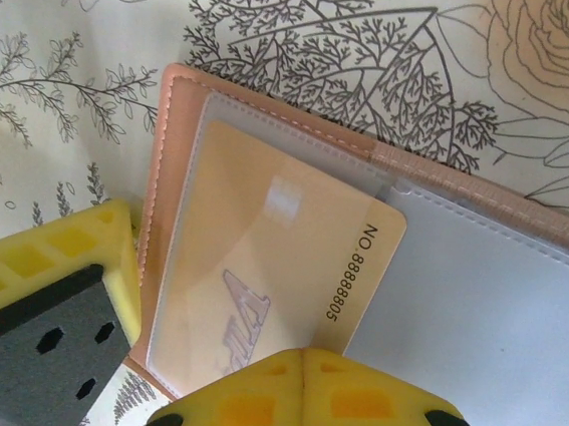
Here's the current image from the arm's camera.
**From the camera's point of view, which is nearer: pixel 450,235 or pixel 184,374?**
Pixel 450,235

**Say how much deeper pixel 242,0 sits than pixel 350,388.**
Approximately 2.7 cm

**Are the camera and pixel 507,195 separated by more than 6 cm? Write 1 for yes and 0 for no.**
1

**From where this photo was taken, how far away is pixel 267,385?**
Approximately 7.2 cm

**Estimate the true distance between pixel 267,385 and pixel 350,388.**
Approximately 1.5 cm

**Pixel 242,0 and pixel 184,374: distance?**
Approximately 11.3 cm

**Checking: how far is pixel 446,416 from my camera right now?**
Approximately 6.0 cm

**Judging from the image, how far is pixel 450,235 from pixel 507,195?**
Approximately 1.4 cm

